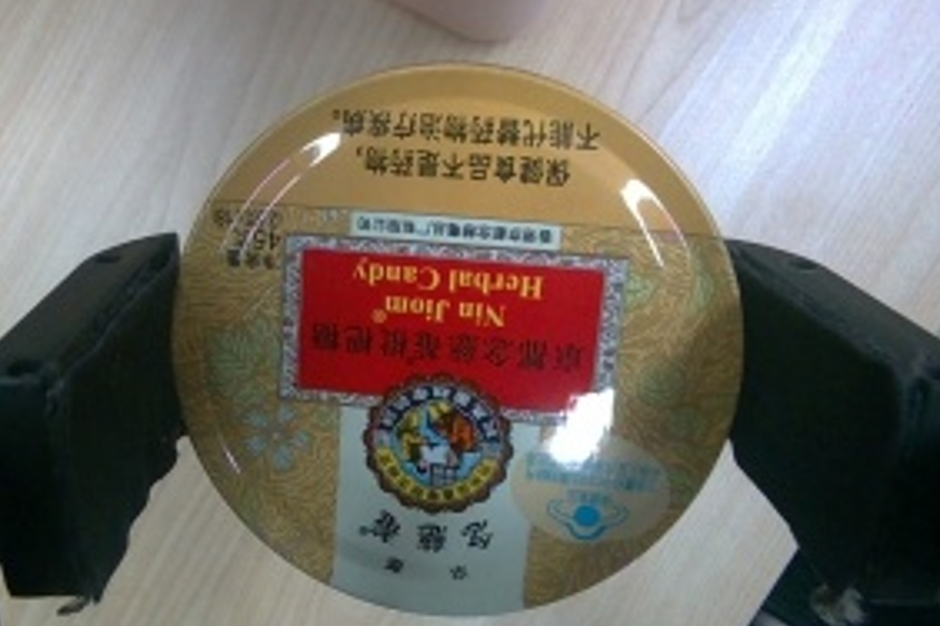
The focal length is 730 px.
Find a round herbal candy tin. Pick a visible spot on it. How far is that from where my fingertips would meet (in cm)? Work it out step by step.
Where the fingertips would meet: at (438, 308), depth ~ 11.4 cm
Round herbal candy tin: at (458, 304), depth ~ 8.5 cm
Forward = object depth - fingertip depth = 8.5 - 11.4 = -2.9 cm
Right of the fingertips ~ 0.0 cm
Down from the fingertips ~ -0.2 cm
Total distance = sqrt(forward**2 + right**2 + down**2) = sqrt((-2.9)**2 + 0.0**2 + (-0.2)**2) = 2.9 cm
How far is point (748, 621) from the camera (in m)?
0.255
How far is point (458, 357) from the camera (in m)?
0.085
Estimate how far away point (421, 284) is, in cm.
8.5
